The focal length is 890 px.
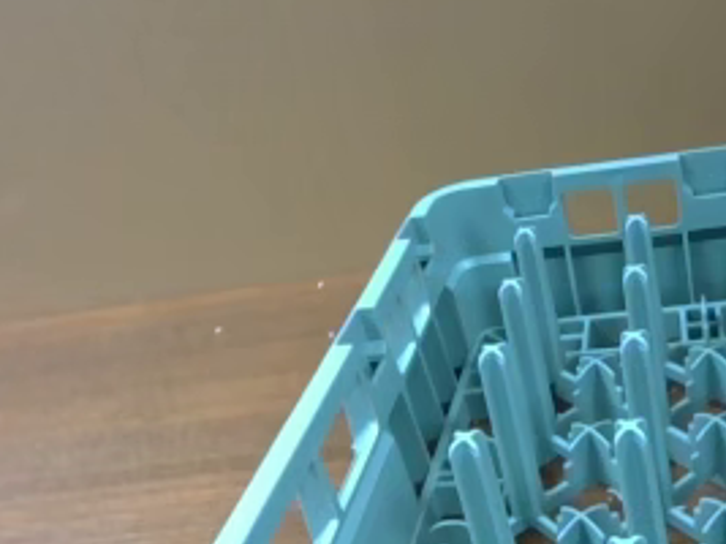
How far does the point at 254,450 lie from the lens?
479mm

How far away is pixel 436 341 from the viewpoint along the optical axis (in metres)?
0.433

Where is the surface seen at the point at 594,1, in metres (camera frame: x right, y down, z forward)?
(0.142, -0.167, 0.529)

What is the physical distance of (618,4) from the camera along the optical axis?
525 millimetres

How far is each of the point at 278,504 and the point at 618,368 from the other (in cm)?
22.5

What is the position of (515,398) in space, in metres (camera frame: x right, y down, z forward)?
(0.063, 0.052, 0.358)

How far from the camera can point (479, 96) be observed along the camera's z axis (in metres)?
0.575

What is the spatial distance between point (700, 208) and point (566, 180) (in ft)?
0.221

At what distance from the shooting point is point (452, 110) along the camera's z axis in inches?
22.99

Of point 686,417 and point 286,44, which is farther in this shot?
point 286,44

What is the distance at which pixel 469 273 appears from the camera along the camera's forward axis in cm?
45.2

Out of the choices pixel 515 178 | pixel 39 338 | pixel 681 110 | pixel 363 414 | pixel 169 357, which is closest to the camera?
pixel 363 414

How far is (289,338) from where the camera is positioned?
585 millimetres

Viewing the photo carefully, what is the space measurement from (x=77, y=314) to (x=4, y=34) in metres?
0.207

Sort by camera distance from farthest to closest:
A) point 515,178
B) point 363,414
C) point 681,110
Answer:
point 681,110 > point 515,178 > point 363,414

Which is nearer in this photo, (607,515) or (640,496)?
(640,496)

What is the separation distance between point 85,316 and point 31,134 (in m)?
0.137

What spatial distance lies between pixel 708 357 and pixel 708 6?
237mm

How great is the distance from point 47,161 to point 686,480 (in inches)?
20.18

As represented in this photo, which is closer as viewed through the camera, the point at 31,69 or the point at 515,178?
the point at 515,178

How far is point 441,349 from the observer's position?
1.426 ft

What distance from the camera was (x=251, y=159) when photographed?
25.20 inches

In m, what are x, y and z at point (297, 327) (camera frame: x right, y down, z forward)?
(-0.039, 0.037, 0.598)
